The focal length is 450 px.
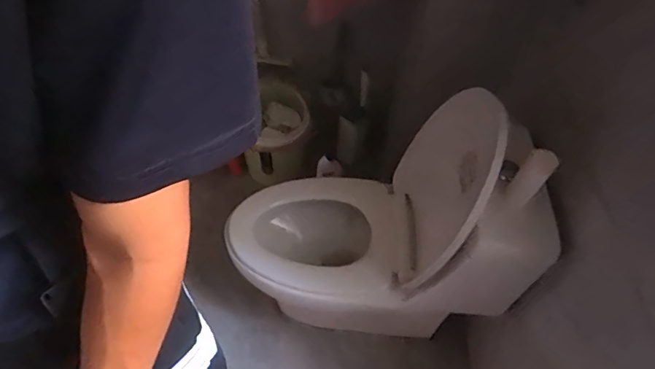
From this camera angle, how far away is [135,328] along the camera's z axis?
1.102 feet

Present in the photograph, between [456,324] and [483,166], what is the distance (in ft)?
1.95

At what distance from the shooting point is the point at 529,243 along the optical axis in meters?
0.81

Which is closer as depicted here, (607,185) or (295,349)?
(607,185)

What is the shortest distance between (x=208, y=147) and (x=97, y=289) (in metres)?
0.15

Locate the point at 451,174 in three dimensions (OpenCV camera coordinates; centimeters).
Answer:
(37.5, -3.0, 136.0)

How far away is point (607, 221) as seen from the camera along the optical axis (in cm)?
87.1

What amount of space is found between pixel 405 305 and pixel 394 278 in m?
0.07

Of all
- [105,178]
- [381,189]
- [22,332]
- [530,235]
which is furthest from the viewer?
[381,189]

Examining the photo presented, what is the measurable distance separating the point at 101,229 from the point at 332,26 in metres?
1.31

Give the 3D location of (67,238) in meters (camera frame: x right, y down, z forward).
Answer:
(-0.192, 0.040, 0.331)

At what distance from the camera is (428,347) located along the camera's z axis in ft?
4.22

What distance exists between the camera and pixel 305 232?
3.813ft

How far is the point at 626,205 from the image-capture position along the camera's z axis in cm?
83.3

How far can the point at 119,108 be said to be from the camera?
22.5 centimetres

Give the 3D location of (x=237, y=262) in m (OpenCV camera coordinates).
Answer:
(-0.220, 0.190, 1.096)

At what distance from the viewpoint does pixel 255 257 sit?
107.6 centimetres

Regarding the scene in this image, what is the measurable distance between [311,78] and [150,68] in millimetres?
1297

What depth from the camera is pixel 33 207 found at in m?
0.29

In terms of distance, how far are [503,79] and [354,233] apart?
20.62 inches

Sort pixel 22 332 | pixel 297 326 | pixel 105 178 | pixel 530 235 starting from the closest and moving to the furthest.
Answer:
pixel 105 178 → pixel 22 332 → pixel 530 235 → pixel 297 326

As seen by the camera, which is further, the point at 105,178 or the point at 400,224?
the point at 400,224

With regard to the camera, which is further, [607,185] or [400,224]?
[400,224]
